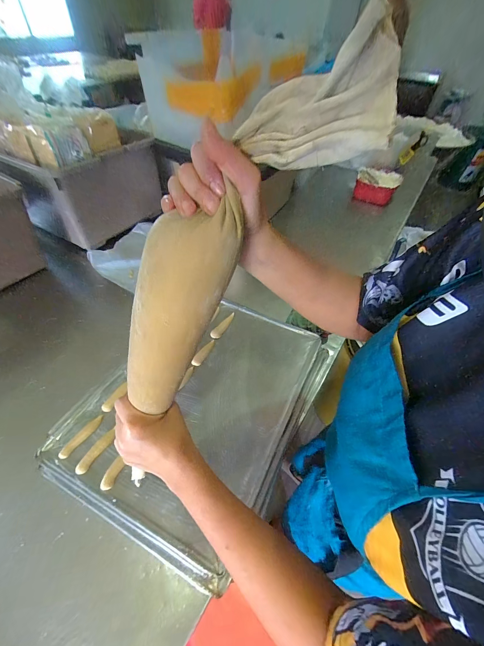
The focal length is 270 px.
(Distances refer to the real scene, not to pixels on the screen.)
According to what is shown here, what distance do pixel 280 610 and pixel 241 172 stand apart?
0.390 meters

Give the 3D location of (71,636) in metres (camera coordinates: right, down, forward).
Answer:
(-0.220, 0.404, 0.299)

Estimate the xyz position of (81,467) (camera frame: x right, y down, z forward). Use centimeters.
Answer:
(-24.4, 22.3, 38.1)

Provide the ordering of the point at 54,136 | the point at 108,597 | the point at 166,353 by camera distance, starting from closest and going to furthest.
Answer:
the point at 166,353 → the point at 108,597 → the point at 54,136

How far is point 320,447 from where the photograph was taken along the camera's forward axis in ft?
1.687

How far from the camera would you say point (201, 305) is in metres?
0.269

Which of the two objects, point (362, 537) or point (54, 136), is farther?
point (54, 136)

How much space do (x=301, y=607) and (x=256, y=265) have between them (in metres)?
0.337

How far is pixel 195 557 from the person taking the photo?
0.317 metres

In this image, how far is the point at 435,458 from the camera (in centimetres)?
16.6

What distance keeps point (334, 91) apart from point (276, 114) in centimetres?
4.3

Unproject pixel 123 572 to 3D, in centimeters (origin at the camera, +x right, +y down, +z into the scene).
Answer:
(-17.0, 36.2, 34.5)

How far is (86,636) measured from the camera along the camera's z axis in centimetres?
29.9

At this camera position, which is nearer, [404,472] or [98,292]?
[404,472]

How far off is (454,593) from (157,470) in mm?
278

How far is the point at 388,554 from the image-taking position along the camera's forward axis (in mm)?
164

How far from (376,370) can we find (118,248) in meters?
0.848

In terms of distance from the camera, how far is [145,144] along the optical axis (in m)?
0.820

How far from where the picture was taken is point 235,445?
426 mm

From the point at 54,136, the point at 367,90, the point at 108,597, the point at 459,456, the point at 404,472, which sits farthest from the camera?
the point at 54,136

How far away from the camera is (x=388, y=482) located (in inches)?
7.24

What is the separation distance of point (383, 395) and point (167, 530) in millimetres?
333
